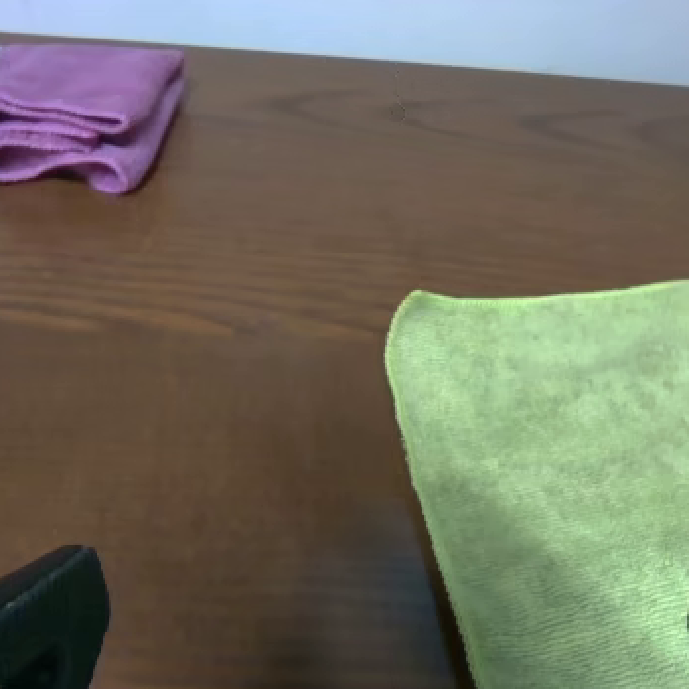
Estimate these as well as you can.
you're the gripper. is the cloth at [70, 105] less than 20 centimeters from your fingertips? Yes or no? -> No
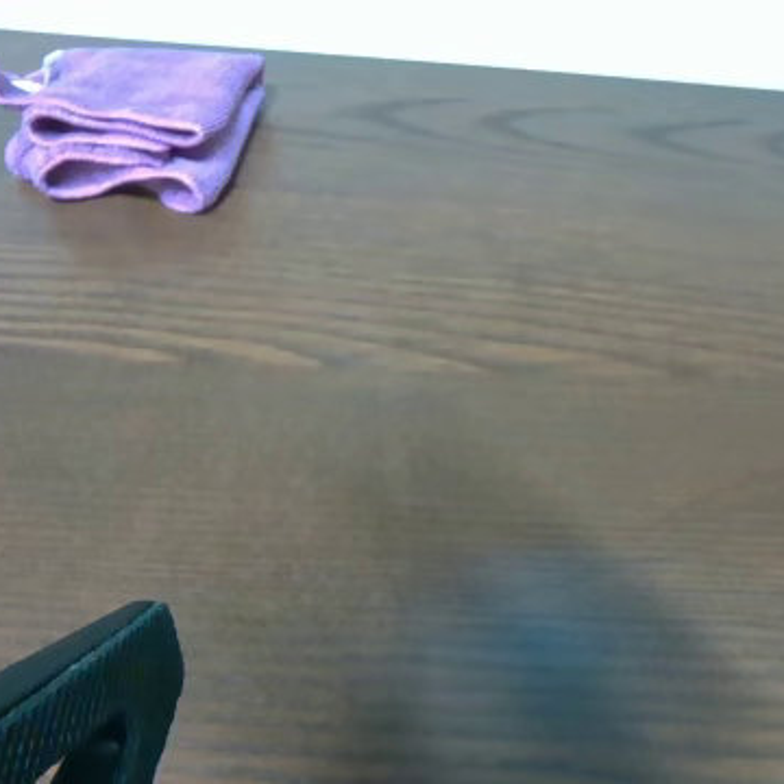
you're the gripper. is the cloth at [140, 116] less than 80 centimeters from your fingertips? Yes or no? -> Yes
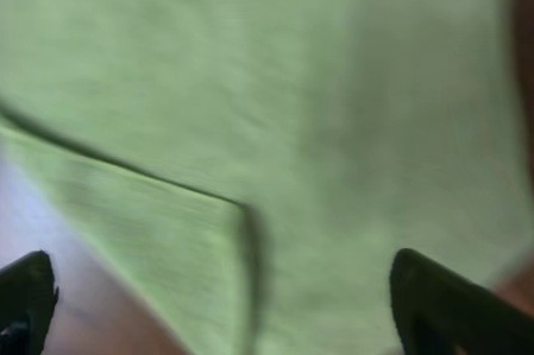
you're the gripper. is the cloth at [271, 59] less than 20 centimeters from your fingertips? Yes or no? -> Yes
